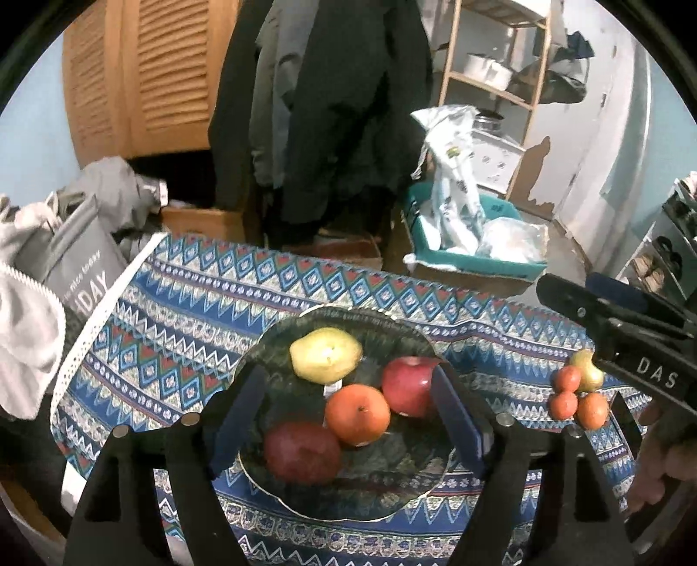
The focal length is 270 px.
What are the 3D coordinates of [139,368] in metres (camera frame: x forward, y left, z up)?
(0.265, 0.275, -0.100)

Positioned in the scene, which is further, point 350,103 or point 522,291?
point 522,291

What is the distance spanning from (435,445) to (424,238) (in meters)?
0.389

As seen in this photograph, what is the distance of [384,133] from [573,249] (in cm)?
168.8

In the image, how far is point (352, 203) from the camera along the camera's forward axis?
652 mm

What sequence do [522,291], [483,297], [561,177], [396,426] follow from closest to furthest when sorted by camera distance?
[396,426], [483,297], [522,291], [561,177]

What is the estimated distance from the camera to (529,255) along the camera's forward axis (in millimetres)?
538

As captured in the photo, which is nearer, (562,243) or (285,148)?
(285,148)

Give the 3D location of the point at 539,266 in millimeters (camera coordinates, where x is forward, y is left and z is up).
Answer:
(522, -464, 67)

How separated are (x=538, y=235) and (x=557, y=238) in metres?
1.345

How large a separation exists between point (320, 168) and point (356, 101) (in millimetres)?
154

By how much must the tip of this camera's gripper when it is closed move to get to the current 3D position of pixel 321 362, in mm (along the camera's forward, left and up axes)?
(142, 26, -36)

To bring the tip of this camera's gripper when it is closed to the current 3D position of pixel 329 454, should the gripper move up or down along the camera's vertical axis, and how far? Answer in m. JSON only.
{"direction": "down", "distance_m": 0.107}

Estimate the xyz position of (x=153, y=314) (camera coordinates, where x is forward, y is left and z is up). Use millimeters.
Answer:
(319, 284, -31)

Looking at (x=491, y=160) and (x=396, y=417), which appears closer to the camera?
(x=396, y=417)

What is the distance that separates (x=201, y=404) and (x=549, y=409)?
484 mm

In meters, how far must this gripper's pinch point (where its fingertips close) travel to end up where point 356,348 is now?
0.167

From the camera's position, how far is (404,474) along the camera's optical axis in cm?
24.1

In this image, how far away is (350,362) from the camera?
11.28 inches

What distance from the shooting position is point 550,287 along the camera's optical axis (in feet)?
0.380

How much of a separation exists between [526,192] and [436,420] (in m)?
1.818

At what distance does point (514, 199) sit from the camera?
4.862ft

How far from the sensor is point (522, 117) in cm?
72.8

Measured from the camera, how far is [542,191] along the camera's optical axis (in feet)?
4.524

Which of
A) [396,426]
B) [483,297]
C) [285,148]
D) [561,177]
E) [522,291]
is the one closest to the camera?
[396,426]

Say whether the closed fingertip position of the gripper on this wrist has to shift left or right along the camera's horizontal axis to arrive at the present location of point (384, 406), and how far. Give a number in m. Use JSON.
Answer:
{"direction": "right", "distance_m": 0.038}

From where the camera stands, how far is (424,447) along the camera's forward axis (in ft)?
0.846
